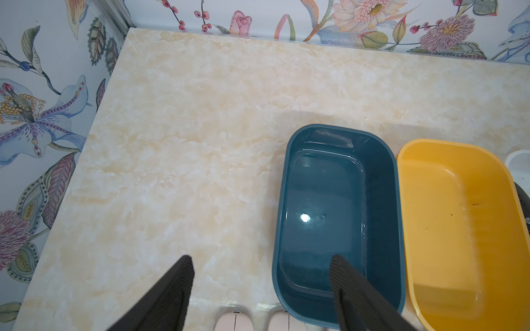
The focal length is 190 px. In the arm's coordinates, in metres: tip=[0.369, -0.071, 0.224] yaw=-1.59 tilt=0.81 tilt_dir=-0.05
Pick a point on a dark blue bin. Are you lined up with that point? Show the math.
Dark blue bin: pixel (339, 210)
Going straight down, the gripper lands at: (258, 242)
Gap right in the image ~ 0.135 m
Gap up in the image ~ 0.047 m
Image right, in the arm's axes = (cos(yaw), sin(yaw)) = (cos(-1.59), sin(-1.59)) = (-0.019, -1.000)
Image up, in the arm's axes = (-sin(yaw), cos(yaw)) = (1.000, -0.019)
Move = gap right * image right + gap up * image up = 0.135 * (-0.019, -1.000) + 0.047 * (1.000, -0.019) = (0.044, -0.136) m
New position = tip + move = (0.369, -0.071) + (0.044, -0.136) = (0.413, -0.207) m
Length of the move = sqrt(0.044**2 + (-0.136)**2) = 0.143 m
Lined up (within 0.02 m)? 0.143 >= 0.02, so no
